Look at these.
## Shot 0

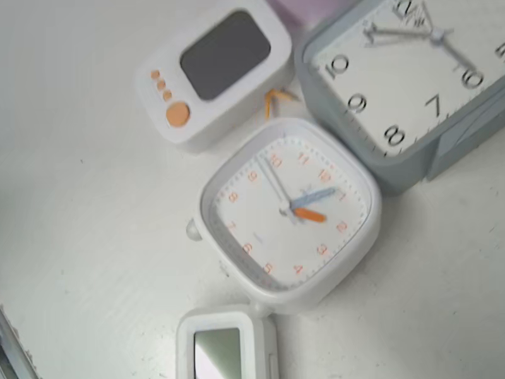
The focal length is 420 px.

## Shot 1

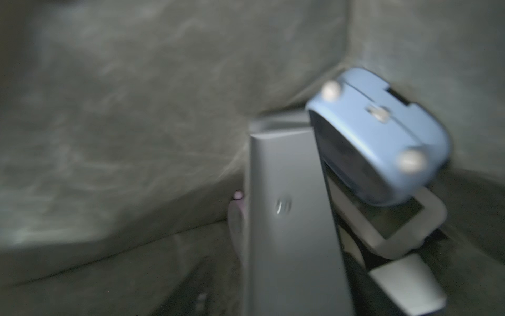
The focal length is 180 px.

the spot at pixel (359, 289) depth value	7.2 centimeters
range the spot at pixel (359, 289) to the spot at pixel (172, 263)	18.4 centimeters
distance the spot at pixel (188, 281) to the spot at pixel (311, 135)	11.6 centimeters
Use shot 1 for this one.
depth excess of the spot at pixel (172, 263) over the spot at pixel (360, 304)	11.7 centimeters
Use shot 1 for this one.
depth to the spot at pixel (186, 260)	19.4 centimeters
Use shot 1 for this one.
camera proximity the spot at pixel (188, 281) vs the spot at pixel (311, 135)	the spot at pixel (188, 281)
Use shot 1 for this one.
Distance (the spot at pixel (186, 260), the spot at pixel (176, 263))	1.0 centimeters
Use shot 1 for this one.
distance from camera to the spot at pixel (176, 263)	18.9 centimeters
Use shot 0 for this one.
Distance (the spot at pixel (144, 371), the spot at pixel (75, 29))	28.2 centimeters
